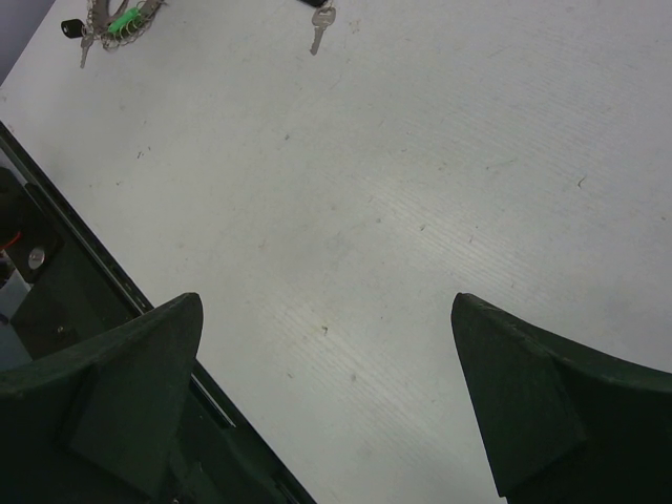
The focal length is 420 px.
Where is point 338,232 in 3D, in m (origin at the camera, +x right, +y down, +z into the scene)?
(0.004, -0.016, 0.360)

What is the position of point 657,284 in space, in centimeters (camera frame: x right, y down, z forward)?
(20.9, 2.2, 26.3)

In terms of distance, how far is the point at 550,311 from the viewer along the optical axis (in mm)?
284

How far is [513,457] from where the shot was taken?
0.100m

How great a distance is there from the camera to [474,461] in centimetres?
28.2

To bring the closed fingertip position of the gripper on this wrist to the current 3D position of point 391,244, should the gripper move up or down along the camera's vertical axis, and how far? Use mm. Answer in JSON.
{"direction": "up", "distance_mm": 24}

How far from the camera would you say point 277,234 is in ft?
1.260

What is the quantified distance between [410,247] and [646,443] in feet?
0.905

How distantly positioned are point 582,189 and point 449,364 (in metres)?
0.157

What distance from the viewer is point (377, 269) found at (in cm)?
33.9

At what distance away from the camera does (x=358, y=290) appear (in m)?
0.342

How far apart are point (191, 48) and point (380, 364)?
0.421 m

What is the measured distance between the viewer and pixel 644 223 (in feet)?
0.896

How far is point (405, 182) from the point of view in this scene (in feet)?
1.135

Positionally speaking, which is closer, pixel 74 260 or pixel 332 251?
pixel 332 251

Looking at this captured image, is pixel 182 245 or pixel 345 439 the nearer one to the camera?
pixel 345 439

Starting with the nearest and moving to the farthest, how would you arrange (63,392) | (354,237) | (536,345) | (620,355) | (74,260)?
(63,392) → (536,345) → (620,355) → (354,237) → (74,260)

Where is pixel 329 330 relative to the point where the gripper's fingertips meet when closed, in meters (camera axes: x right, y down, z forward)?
(-0.001, 0.048, 0.195)

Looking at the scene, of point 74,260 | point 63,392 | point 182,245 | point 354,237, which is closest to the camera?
point 63,392

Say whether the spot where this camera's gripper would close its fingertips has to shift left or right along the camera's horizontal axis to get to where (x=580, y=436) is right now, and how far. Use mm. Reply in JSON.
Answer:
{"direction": "right", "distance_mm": 47}

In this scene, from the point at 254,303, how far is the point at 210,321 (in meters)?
0.051

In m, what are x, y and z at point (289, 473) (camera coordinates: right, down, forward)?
(-0.036, 0.182, 0.336)

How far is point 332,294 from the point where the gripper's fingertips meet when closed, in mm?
202

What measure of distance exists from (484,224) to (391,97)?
14.4 cm

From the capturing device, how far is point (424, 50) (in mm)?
365

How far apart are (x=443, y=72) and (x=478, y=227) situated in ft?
0.464

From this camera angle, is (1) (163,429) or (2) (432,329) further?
(2) (432,329)
